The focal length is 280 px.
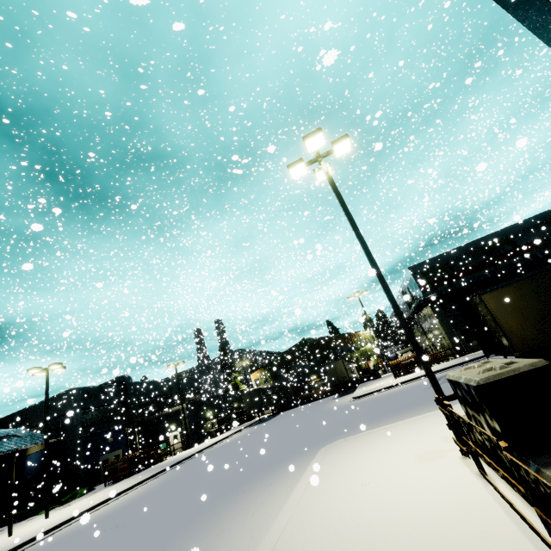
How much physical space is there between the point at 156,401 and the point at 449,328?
40.3 m

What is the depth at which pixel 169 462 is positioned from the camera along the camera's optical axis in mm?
25453

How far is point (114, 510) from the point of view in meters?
14.7

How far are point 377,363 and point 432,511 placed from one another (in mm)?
45957

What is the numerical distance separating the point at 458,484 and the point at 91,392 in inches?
1509

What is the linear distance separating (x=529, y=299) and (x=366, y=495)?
10.7 metres

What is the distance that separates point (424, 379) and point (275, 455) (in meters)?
15.6

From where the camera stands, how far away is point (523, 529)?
3574 millimetres

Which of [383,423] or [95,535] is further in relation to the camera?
[383,423]

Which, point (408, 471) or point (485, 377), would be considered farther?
point (408, 471)

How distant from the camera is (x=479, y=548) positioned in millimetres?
3502

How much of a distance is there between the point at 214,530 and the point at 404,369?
26.7 meters

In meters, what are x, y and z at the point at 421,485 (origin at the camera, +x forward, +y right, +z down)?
(5.55, 2.94, 4.24)

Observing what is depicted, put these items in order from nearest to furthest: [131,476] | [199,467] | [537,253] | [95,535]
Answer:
[95,535] < [199,467] < [131,476] < [537,253]

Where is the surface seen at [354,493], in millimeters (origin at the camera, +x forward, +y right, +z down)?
(6254, 1788, 4954)

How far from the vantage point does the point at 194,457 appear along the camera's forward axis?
25.2 meters

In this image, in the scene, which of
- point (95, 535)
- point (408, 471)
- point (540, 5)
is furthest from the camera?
point (540, 5)

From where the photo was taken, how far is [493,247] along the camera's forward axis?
30844 millimetres

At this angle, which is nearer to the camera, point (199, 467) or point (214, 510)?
point (214, 510)

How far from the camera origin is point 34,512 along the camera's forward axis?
22688 millimetres

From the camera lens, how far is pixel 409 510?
191 inches

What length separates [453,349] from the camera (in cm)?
2958

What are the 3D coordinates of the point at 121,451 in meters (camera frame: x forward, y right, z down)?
(32.91, -18.36, 21.03)
